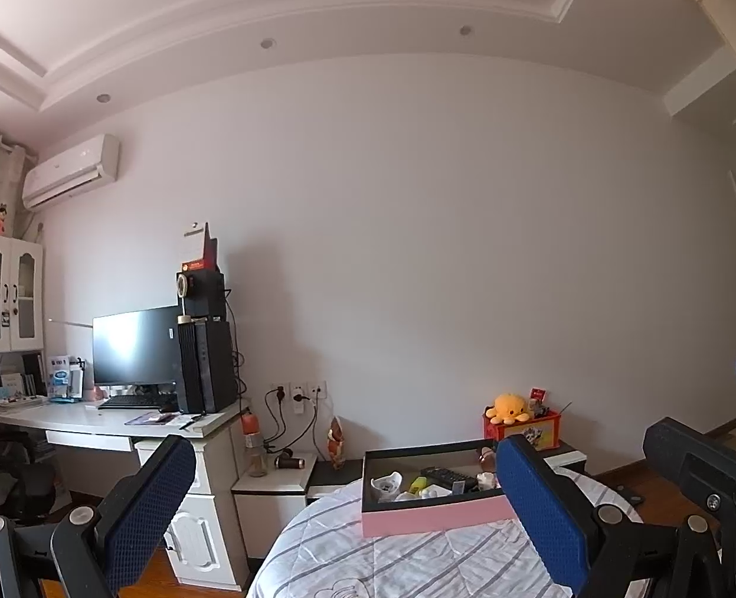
### Depth to the monitor at [136, 345], please. I need it in feet. Leave out the unit.
4.8

### Which has the larger distance to the camera, the black remote control at [449, 477] or the surface at [258, 148]?
surface at [258, 148]

### Estimate how far the pink tray at [434, 519] lies from the black remote control at [449, 477] in the physical scene. I need it in feet. Leave out the unit.
0.4

### Estimate the distance between the camera and the white desk at [115, 421]. I need it in feet. Leave out the unit.
3.7

### For the surface at [201, 143] and the pink tray at [434, 519], how much farther from the camera is the first in feet? Leave out the unit.
4.2

### Distance from the white desk at [115, 421] to the yellow plush toy at [511, 408] in feet? Leave out the unit.
5.4

